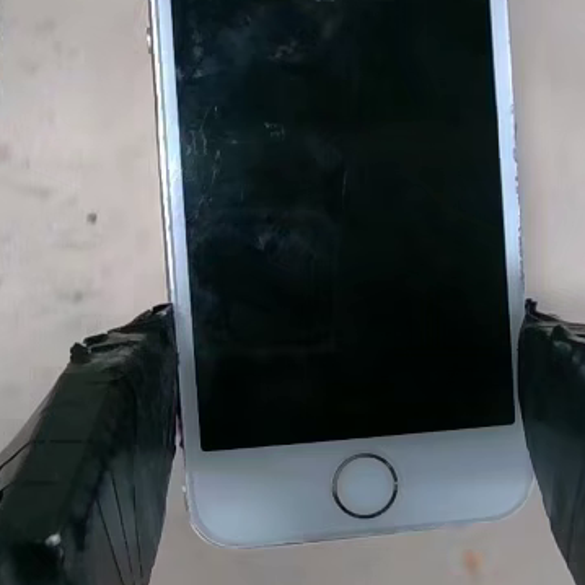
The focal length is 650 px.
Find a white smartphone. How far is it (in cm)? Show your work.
Position in the image: (331, 59)
Edge pixels: (167, 224), (517, 203)
Size in the image = √((517 − 167)² + (224 − 203)²) = 351 px
Real size ≈ 5.2 cm
Depth = focal length × real size / size in the image = 650 × 5.2 / 351 = 9.6 cm
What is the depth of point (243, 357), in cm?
9.5
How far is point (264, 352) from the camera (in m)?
0.095
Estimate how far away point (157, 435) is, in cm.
8.5
